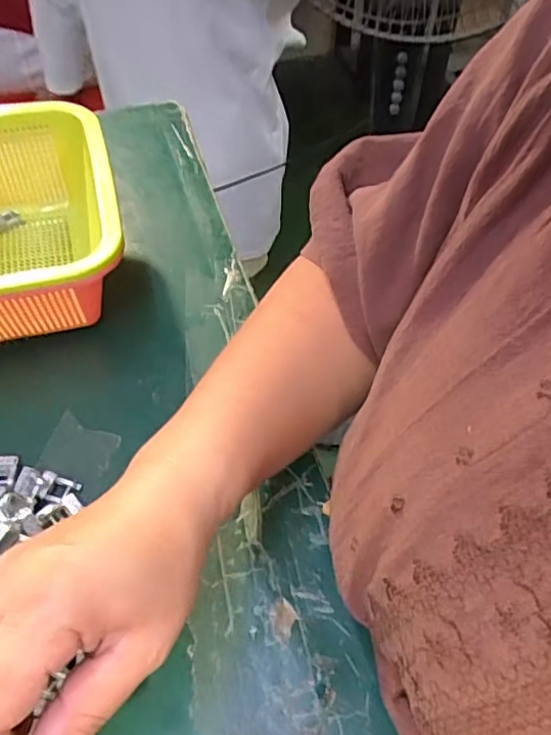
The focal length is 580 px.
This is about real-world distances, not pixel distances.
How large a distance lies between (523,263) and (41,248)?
0.377m

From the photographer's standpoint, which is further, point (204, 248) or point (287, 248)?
point (287, 248)

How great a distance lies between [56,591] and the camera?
0.183 meters

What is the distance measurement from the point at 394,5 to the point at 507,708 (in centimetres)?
82.4

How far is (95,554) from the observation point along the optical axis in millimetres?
197

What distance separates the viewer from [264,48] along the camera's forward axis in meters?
0.869

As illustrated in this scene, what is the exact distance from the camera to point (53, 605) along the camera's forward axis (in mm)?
181

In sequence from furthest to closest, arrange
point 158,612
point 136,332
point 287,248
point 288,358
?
point 287,248 → point 136,332 → point 288,358 → point 158,612

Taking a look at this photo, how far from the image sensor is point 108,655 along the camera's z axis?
0.663ft

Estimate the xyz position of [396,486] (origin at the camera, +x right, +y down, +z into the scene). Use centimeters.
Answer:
(4.5, 4.5, 21.6)

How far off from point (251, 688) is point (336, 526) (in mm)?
100

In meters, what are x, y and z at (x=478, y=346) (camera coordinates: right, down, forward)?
(0.070, -0.007, 0.198)

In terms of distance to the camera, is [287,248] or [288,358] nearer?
[288,358]

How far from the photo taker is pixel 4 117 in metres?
0.441

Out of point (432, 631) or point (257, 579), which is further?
point (257, 579)

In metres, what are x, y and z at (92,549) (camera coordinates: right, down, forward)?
(-0.063, 0.063, 0.199)

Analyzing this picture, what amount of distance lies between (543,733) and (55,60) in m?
1.003

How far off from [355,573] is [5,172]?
1.347ft

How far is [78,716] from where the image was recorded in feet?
0.641

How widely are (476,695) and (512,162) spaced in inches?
6.90

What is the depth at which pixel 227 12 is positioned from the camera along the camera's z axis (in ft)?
2.518

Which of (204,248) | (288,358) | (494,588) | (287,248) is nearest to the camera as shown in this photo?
(494,588)

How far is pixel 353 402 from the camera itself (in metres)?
0.326
